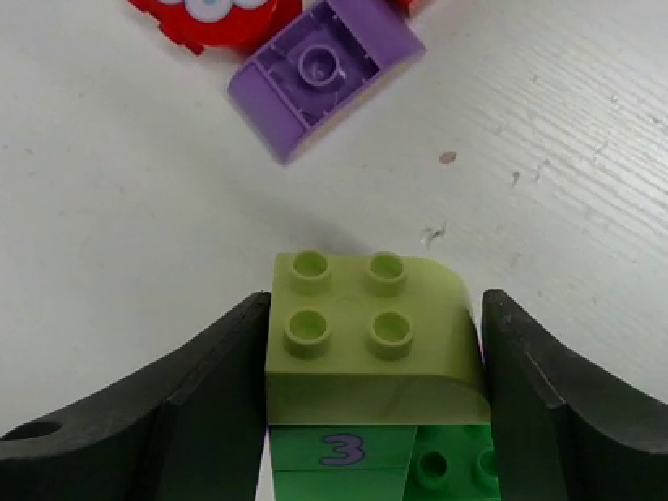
[request] Camera-to-point (443, 55) range?
[1] 13.9 cm [2] 21.7 cm
[reply] 2
[request] How do point (115, 438) and point (127, 209) compare, which is closer to the camera?
[1] point (115, 438) [2] point (127, 209)
[reply] 1
[request] the camera and point (385, 214) more than 30 cm apart?
[1] No [2] Yes
[reply] 1
[request] Tell me which of point (143, 480) and point (665, 124) sits nearer to the lens.
[1] point (143, 480) [2] point (665, 124)
[reply] 1
[request] If you measured straight from point (443, 55) to point (665, 124) with a ruler, what would you get?
[1] 8.0 cm [2] 4.2 cm [3] 15.4 cm
[reply] 1
